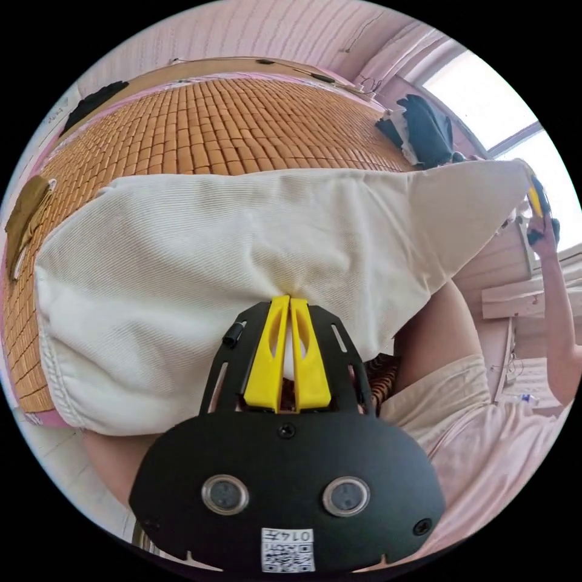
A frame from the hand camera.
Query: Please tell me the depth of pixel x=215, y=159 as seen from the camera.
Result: approx. 19.9 cm
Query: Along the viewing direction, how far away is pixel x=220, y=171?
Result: approx. 19.7 cm
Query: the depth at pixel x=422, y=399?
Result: approx. 18.5 cm
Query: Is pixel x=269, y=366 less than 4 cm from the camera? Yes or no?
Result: no
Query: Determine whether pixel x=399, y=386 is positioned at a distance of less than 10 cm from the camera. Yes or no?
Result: no
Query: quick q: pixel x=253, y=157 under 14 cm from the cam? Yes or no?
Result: no
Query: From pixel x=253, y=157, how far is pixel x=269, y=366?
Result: approx. 30.3 cm
